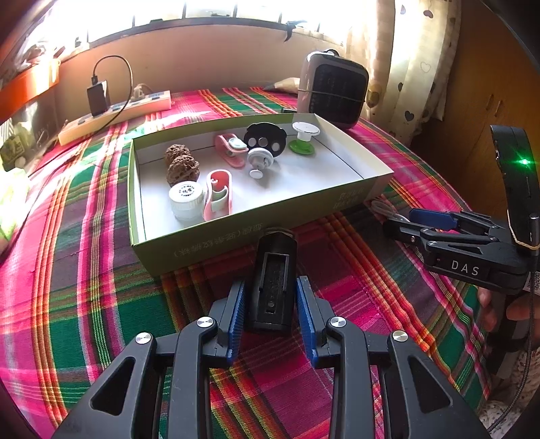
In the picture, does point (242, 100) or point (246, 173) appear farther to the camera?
point (242, 100)

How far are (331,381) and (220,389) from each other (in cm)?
6.4

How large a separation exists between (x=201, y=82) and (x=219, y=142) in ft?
1.361

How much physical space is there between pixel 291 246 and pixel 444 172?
1.043 m

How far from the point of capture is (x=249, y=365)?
9.7 centimetres

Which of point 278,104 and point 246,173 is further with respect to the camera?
point 278,104

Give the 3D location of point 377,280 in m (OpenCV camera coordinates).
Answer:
(0.084, 0.040, 0.144)

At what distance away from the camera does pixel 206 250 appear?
12.5cm

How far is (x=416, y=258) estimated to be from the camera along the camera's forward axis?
0.538 feet

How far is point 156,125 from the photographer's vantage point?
0.258 meters

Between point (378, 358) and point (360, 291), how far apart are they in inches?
3.07

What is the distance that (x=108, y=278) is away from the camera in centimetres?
11.1

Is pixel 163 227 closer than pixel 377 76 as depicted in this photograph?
Yes

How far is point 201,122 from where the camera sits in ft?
0.640

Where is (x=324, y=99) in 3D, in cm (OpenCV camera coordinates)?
(8.6, -20.6, 27.7)

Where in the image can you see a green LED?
(523, 162)

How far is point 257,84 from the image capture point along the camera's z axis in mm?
514

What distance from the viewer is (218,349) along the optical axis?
6.7 cm

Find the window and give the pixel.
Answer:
[209, 13]
